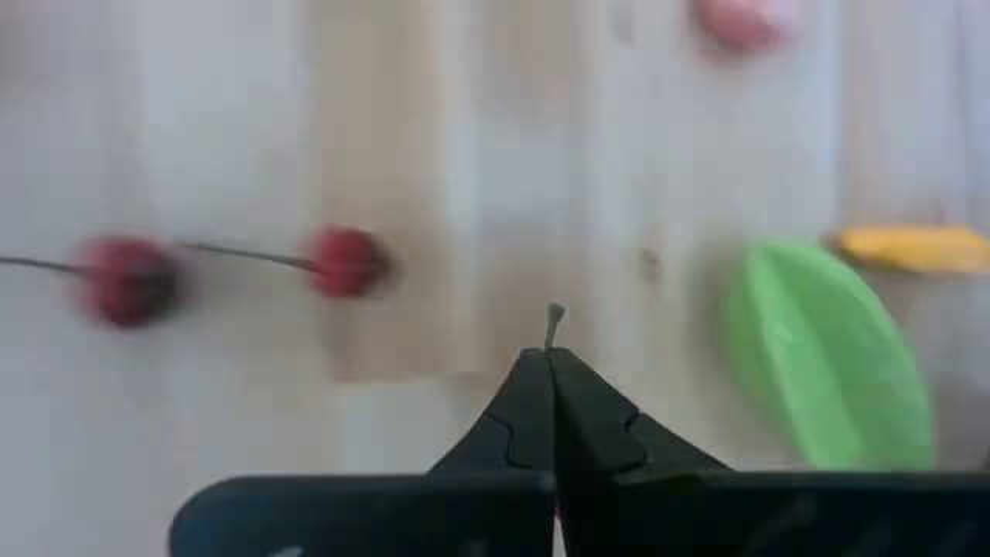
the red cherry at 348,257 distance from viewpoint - 128 mm.
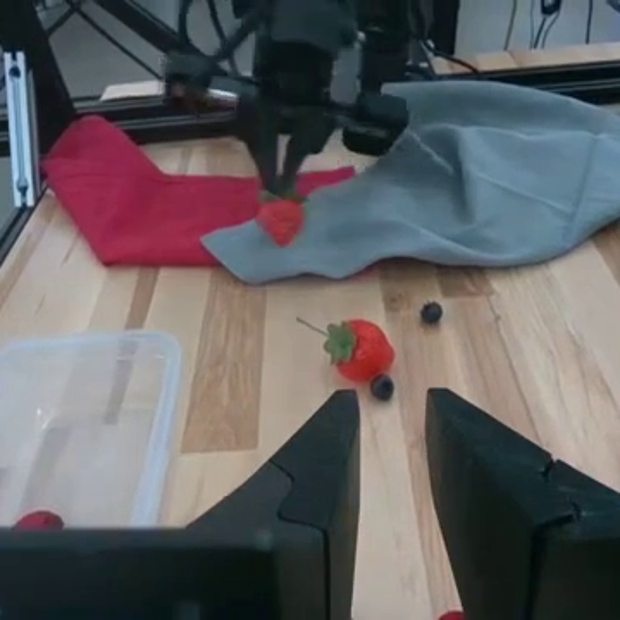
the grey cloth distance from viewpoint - 488 mm.
